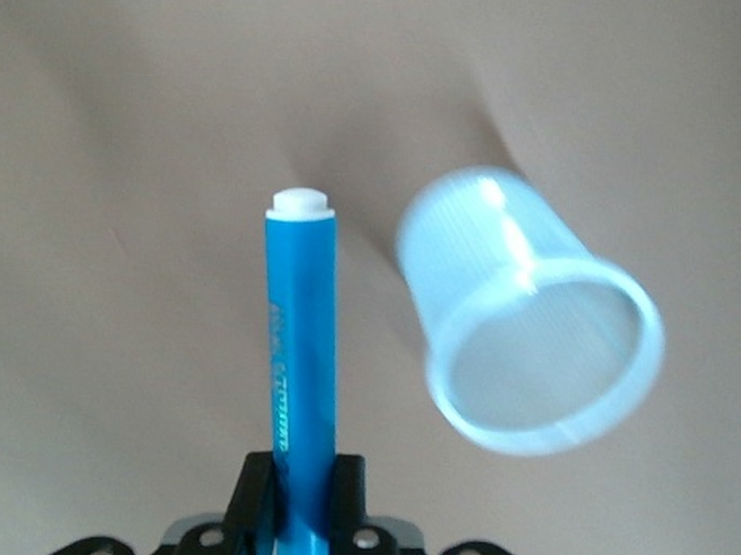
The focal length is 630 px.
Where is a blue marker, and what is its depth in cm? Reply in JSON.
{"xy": [301, 222], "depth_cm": 12.9}
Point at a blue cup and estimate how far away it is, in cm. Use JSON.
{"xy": [542, 335], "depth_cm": 30.6}
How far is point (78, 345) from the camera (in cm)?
32.3
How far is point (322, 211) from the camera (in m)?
0.13
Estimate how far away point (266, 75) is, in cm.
26.5
